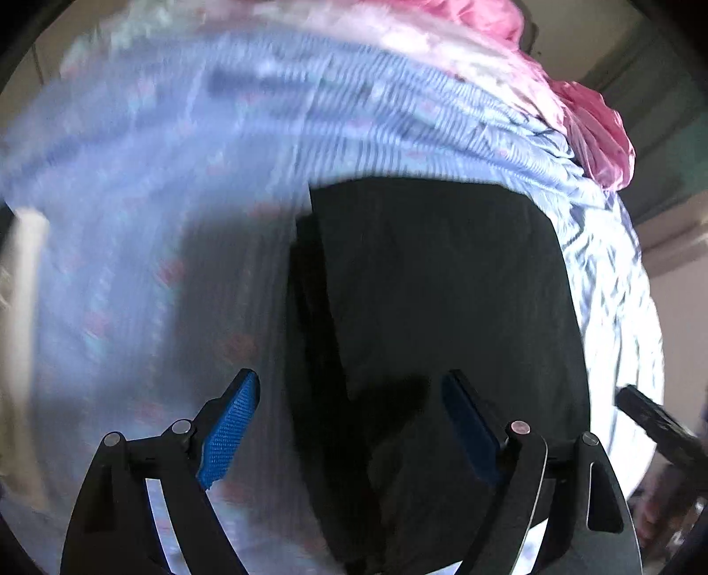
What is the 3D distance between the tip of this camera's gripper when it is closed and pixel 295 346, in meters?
0.040

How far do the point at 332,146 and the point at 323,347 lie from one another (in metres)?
0.157

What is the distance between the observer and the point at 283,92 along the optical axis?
0.581 ft

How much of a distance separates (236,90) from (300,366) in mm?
222

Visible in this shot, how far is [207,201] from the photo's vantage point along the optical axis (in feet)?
0.520

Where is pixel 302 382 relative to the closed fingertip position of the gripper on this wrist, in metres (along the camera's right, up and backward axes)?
(-0.027, -0.012, -0.019)

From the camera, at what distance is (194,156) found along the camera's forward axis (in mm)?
164

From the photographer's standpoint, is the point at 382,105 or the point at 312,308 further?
the point at 382,105

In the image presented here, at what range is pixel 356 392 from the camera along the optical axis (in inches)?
4.49

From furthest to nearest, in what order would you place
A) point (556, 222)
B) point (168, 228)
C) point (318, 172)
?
point (556, 222), point (318, 172), point (168, 228)

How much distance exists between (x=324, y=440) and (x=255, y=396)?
0.189 ft

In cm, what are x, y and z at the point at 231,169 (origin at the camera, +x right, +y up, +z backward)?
(-8.7, 9.5, -16.9)

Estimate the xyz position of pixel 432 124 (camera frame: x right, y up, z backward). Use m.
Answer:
(0.079, 0.169, -0.216)

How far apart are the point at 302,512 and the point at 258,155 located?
24.7 centimetres

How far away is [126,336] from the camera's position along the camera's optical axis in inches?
4.93

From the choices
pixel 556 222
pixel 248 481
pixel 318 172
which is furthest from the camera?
pixel 556 222

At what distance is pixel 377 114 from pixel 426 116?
0.157 ft

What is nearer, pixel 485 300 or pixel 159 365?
pixel 159 365

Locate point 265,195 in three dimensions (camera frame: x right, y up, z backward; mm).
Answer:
(-58, 71, -170)

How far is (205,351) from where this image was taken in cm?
13.9

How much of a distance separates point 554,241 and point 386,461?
24.8cm

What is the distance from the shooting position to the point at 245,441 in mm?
132

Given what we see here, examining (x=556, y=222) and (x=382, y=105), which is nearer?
(x=382, y=105)

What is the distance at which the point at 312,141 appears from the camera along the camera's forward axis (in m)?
0.193

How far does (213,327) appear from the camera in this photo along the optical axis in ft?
0.469

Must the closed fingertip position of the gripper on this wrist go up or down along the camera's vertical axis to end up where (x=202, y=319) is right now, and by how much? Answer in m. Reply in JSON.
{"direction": "up", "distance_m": 0.023}

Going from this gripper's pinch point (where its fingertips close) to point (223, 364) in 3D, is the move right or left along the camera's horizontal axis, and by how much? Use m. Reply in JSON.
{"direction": "left", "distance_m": 0.072}
